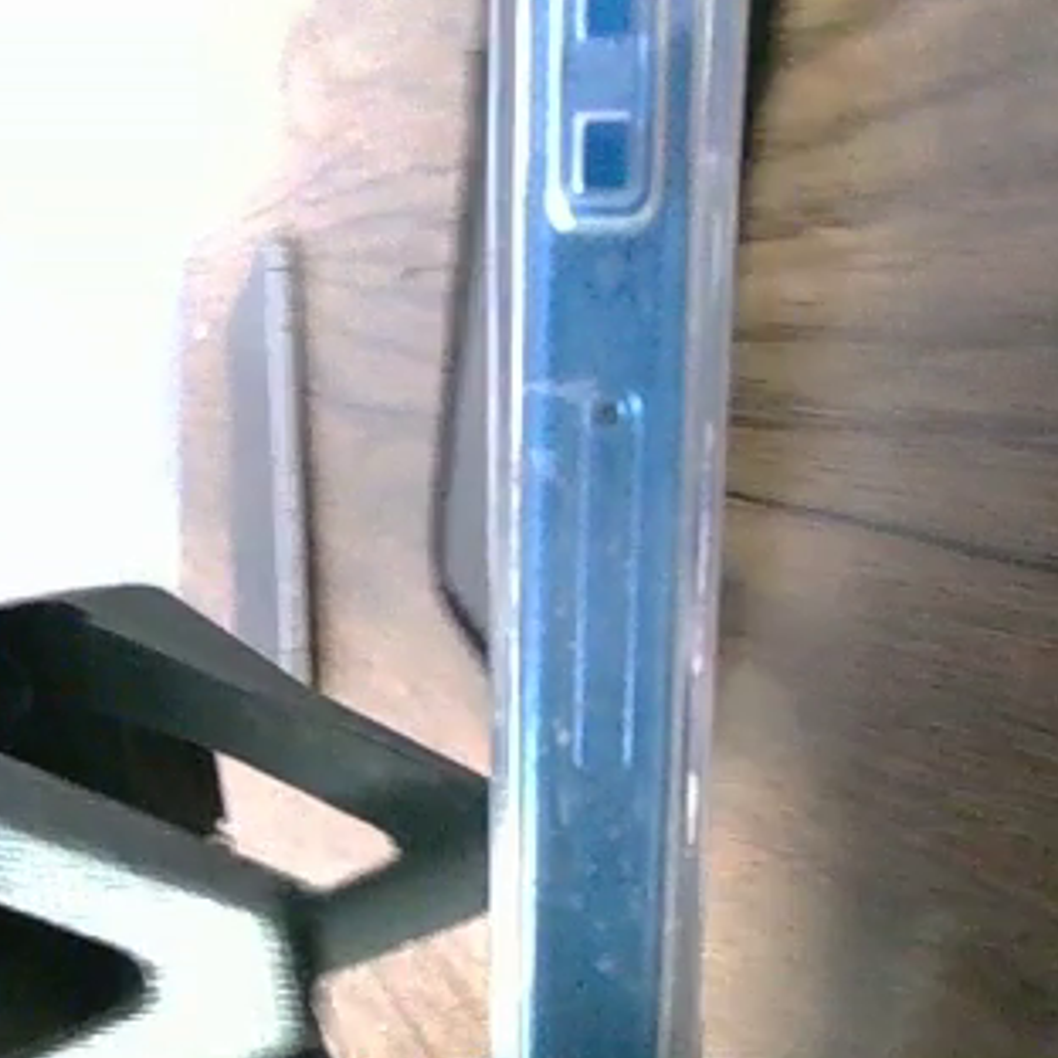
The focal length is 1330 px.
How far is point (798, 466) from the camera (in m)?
0.156
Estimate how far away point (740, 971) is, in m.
0.171
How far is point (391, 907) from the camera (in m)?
0.153
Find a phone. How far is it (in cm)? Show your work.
Location: (618, 25)
Edges: (492, 660), (709, 670)
Apparent span = sqrt((709 - 492)^2 + (670 - 660)^2) = 217 px
Physical span: about 1.1 cm
Distance = focal length * physical span / apparent span = 1330 * 1.1 / 217 = 6.7 cm
